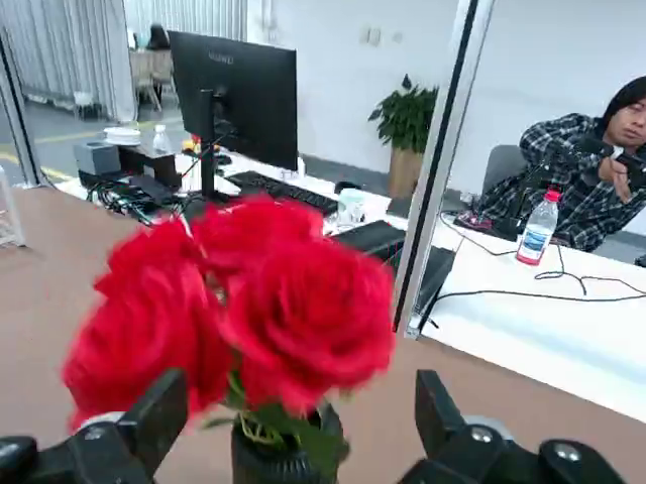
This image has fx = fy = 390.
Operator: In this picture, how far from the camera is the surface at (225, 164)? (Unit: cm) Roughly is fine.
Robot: Close to 156 cm.
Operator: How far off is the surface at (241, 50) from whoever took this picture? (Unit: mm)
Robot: The surface at (241, 50) sits about 1028 mm away.
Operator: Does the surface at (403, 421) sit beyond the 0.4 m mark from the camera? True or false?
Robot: true
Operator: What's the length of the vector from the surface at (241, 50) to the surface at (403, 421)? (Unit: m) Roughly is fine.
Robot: Just about 0.96 m.
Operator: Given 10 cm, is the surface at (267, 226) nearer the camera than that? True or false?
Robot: false
